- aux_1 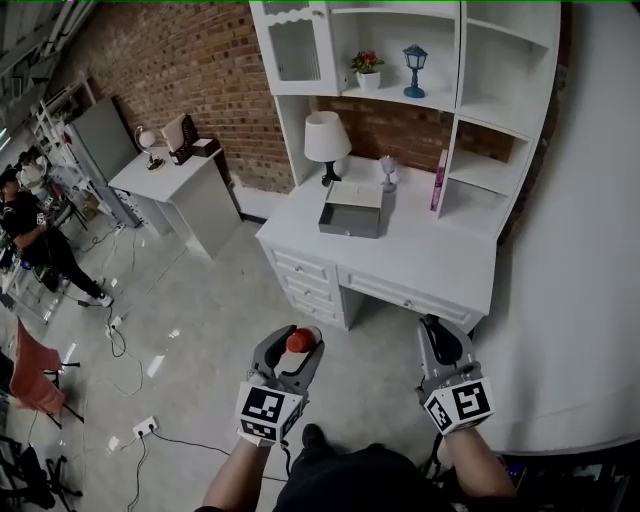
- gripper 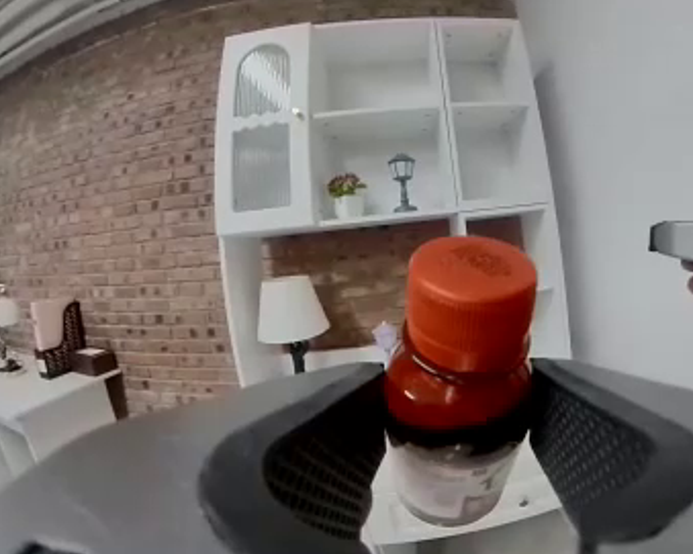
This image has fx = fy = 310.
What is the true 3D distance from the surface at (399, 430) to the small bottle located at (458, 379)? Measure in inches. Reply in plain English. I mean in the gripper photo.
Around 1.3 in.
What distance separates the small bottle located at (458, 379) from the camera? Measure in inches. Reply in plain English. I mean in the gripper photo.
I'd estimate 3.3 in.
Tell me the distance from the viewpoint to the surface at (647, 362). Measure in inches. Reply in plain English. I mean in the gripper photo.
Approximately 25.1 in.
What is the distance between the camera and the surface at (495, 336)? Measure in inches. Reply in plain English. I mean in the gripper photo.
Maybe 2.9 in.
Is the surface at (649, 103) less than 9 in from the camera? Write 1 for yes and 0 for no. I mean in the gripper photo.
0
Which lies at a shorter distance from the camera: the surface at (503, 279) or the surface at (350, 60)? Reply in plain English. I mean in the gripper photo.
The surface at (503, 279) is the nearer one.
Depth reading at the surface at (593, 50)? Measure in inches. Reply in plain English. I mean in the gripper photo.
Roughly 22.5 in from the viewpoint.
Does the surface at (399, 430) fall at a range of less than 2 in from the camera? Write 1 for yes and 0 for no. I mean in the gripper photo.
0
